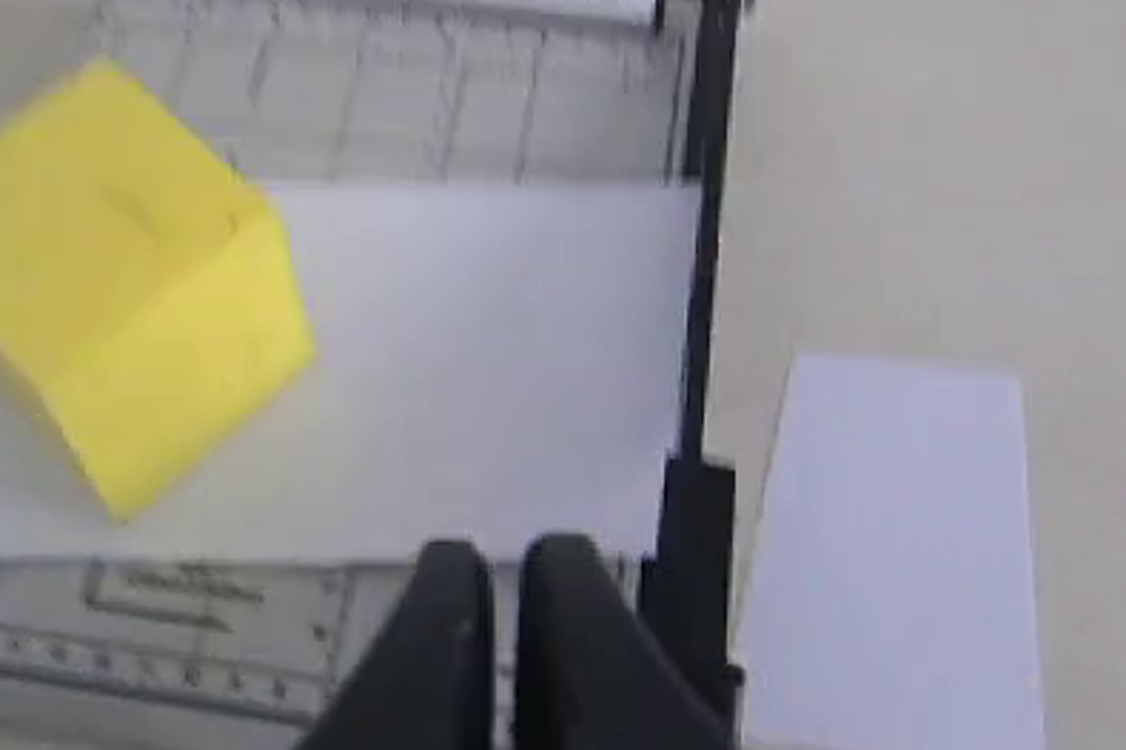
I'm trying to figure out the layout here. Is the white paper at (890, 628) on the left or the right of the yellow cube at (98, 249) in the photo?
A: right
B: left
A

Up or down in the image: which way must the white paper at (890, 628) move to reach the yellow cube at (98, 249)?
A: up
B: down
A

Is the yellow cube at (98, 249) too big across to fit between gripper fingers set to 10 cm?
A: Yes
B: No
B

